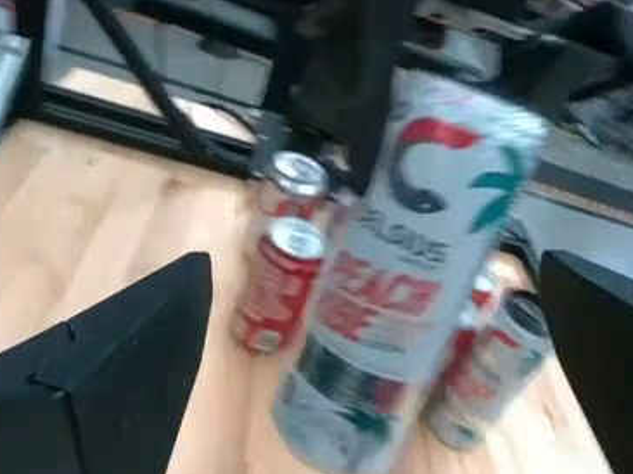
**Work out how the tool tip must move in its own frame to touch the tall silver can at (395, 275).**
1.3 centimetres to the right / 4.8 centimetres down / 7.9 centimetres forward

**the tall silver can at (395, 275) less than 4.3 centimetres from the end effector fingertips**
nope

